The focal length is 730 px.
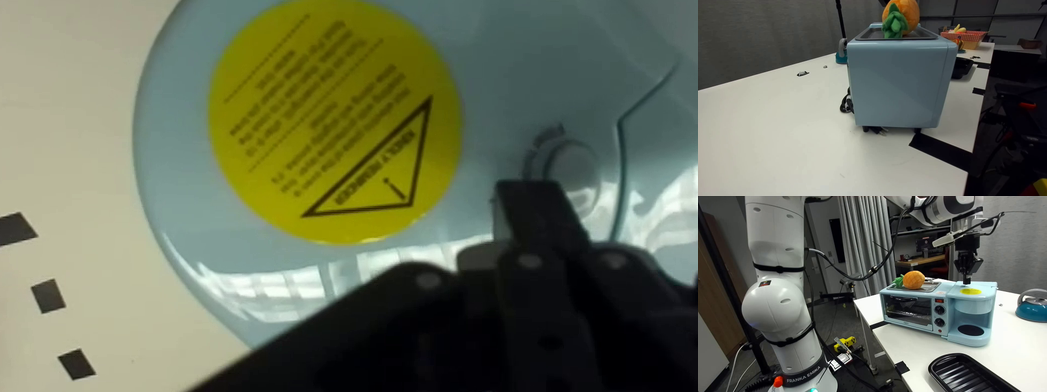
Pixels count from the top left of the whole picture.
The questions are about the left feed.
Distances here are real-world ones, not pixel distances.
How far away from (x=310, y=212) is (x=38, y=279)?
0.34 meters

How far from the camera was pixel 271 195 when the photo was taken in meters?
0.19

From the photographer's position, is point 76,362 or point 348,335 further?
point 76,362

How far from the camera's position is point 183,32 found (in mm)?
182

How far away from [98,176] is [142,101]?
0.26 m

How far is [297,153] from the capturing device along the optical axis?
18.7 cm

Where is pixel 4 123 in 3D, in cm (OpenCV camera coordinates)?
(-19.9, -4.3, 43.4)

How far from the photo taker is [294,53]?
178mm

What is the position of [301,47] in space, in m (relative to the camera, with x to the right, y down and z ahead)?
(-0.011, -0.036, 0.177)

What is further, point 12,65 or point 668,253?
point 12,65

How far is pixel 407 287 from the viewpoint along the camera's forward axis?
0.12 metres

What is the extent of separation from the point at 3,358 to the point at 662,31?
1.538 feet

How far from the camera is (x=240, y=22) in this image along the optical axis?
0.18 meters

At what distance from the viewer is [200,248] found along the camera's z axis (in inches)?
8.05

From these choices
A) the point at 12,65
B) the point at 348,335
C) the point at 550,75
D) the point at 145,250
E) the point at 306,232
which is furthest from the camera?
the point at 145,250

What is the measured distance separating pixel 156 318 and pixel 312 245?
30.1 cm

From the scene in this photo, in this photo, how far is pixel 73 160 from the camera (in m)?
0.44

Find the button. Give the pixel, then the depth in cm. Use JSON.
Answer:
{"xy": [573, 165], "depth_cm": 17.4}
